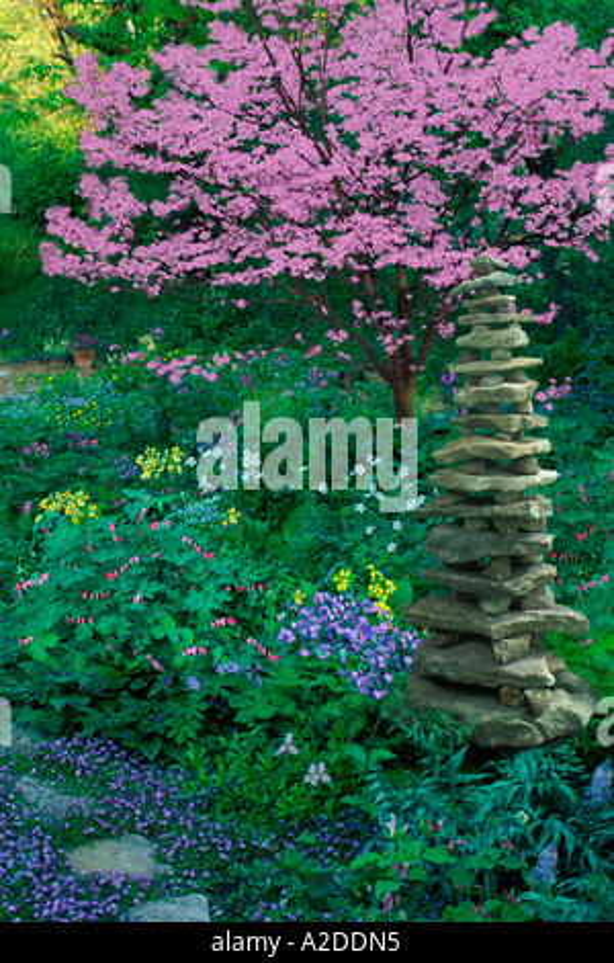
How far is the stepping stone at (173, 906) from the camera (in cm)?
387.3
